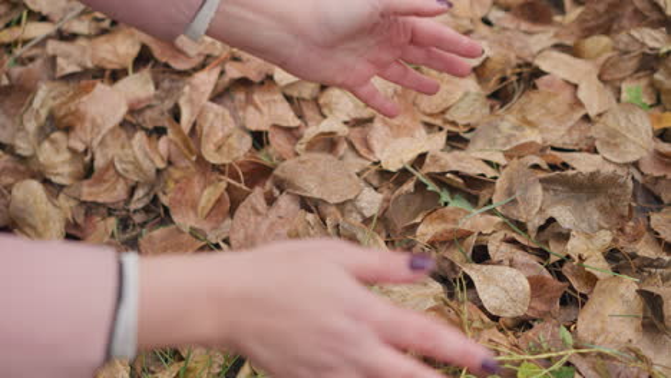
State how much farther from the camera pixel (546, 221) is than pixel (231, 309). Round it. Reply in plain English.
Close to 22 cm.

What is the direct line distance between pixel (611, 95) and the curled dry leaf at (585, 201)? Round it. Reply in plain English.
Approximately 15 cm.

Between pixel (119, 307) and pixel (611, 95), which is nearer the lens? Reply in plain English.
I'd say pixel (119, 307).

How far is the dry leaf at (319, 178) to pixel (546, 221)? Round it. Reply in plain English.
They're about 18 cm apart.

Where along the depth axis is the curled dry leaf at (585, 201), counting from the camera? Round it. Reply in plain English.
Close to 80 cm.

